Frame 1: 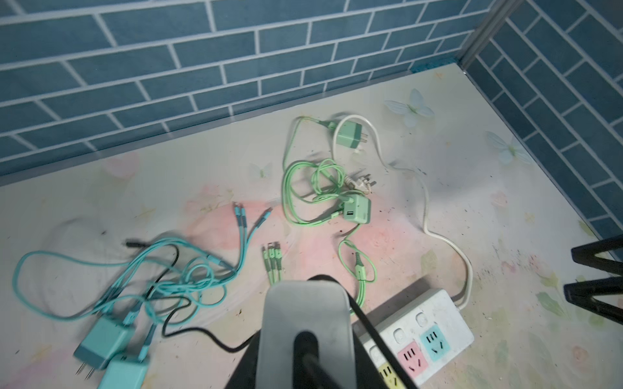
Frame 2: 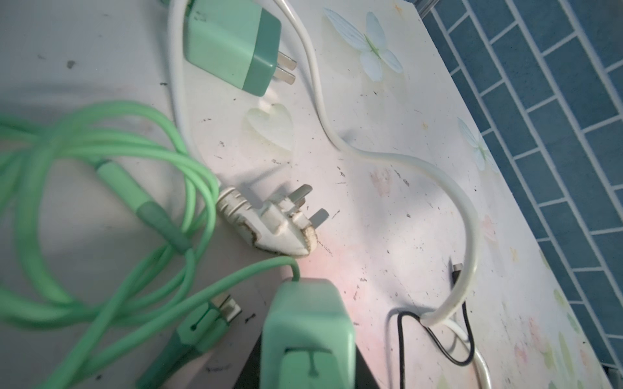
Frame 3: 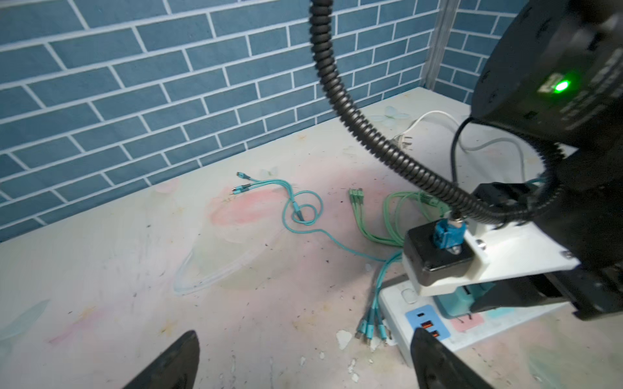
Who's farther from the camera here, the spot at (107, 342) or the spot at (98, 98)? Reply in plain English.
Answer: When the spot at (107, 342) and the spot at (98, 98) are compared by camera distance, the farther is the spot at (98, 98).
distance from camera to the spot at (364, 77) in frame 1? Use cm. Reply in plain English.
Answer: The scene depth at the spot at (364, 77) in frame 1 is 52.7 centimeters.
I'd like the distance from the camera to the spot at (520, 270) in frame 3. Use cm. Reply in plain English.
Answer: In camera coordinates, the spot at (520, 270) in frame 3 has a depth of 13.6 centimeters.
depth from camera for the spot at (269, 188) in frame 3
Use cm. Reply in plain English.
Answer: The scene depth at the spot at (269, 188) in frame 3 is 45.5 centimeters.
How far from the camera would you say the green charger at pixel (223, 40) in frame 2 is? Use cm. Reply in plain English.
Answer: The green charger at pixel (223, 40) in frame 2 sits 11.3 centimeters from the camera.
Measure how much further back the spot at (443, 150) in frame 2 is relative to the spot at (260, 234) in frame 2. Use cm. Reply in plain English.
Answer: Seen from the camera, the spot at (443, 150) in frame 2 lies further off than the spot at (260, 234) in frame 2 by about 17.6 centimeters.
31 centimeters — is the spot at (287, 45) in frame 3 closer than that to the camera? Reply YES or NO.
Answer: NO
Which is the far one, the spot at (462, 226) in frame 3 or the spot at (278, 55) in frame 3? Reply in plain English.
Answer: Of the spot at (462, 226) in frame 3 and the spot at (278, 55) in frame 3, the one with the larger depth is the spot at (278, 55) in frame 3.
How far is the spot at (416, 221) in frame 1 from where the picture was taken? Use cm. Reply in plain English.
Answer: The distance from the camera to the spot at (416, 221) in frame 1 is 40.4 centimeters.
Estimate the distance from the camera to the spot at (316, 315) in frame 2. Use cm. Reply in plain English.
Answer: The z-distance from the camera to the spot at (316, 315) in frame 2 is 6.0 centimeters.
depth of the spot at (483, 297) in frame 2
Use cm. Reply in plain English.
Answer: As far as I can tell, the spot at (483, 297) in frame 2 is 22.6 centimeters from the camera.
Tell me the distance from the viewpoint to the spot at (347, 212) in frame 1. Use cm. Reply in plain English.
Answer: The z-distance from the camera to the spot at (347, 212) in frame 1 is 35.7 centimeters.
